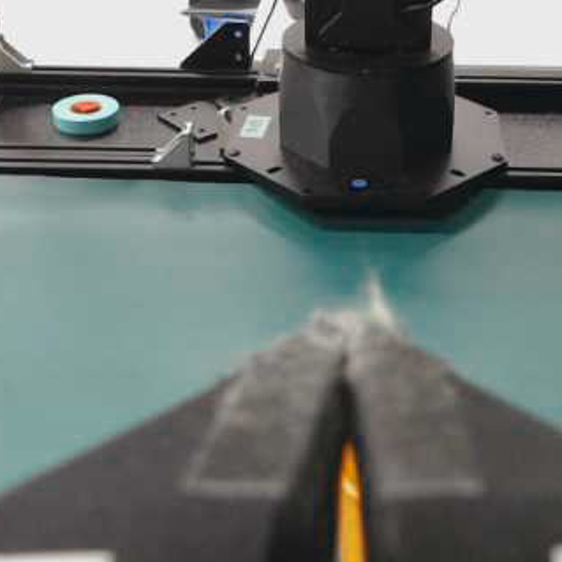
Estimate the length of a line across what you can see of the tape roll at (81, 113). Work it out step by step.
Real size: about 5.1 cm
Edge pixels: (53, 114), (118, 114)
Apparent size = 118 - 53 = 65 px
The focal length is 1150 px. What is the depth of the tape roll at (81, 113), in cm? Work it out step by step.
Distance = focal length * real size / apparent size = 1150 * 5.1 / 65 = 90.2 cm
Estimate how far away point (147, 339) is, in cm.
66.5
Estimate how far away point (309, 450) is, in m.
0.109
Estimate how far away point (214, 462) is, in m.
0.100
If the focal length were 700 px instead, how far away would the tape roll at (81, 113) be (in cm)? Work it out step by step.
Distance = focal length * real size / apparent size = 700 * 5.1 / 65 = 54.9 cm
